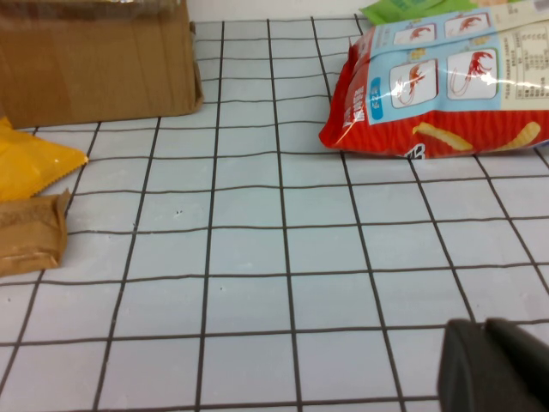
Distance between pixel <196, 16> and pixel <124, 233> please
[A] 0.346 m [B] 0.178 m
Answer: A
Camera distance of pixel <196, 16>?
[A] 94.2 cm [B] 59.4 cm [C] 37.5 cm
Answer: B
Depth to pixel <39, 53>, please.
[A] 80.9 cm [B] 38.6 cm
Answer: B
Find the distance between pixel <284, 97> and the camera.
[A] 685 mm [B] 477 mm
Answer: B
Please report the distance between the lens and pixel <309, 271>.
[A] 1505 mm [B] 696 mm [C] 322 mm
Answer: C
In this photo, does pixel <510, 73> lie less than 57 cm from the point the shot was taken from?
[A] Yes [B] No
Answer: A
